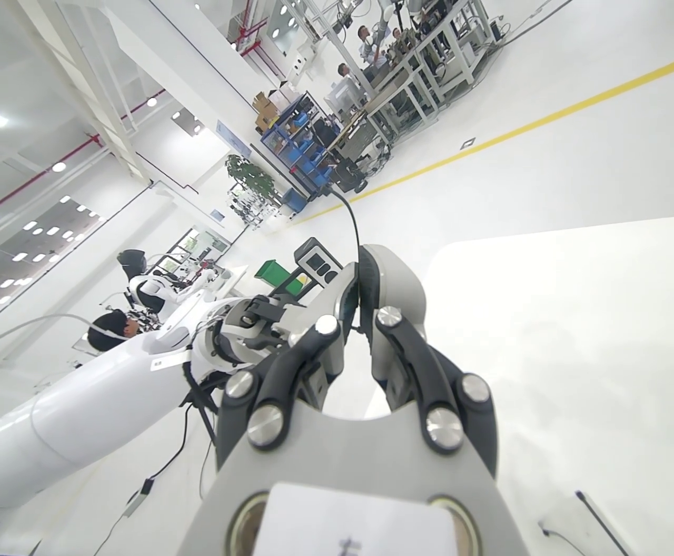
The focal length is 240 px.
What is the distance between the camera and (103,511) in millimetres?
2393

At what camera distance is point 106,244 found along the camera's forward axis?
533.6cm

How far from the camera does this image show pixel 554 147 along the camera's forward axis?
1.490 metres

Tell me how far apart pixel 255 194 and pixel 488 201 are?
210.45 inches

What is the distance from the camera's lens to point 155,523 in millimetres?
1833

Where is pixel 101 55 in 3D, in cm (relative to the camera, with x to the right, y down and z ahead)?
(-435.3, -349.4, 396.1)

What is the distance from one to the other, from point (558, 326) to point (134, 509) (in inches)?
145.07

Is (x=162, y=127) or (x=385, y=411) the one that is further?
(x=162, y=127)

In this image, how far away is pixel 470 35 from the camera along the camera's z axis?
3.095 metres

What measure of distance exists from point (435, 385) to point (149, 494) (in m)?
3.520

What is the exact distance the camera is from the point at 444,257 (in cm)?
53.3

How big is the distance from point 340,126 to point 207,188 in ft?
13.562

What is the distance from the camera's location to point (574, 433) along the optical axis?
23.9 centimetres

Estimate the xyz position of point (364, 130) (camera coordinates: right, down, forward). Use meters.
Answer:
(0.123, -2.133, 3.845)

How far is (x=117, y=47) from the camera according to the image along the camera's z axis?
13.527ft

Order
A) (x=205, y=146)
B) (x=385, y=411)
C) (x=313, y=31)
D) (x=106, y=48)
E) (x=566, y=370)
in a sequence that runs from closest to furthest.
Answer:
(x=566, y=370), (x=385, y=411), (x=313, y=31), (x=106, y=48), (x=205, y=146)

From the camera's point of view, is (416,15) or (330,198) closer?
(416,15)

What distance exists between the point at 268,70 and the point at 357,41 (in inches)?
131.36

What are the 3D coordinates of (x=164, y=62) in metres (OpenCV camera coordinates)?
(-2.996, -3.056, 3.640)

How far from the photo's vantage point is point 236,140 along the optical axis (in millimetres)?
4505

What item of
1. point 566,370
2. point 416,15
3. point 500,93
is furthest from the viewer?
point 416,15

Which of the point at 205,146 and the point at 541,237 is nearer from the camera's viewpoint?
the point at 541,237

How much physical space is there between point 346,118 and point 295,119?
3.650 ft
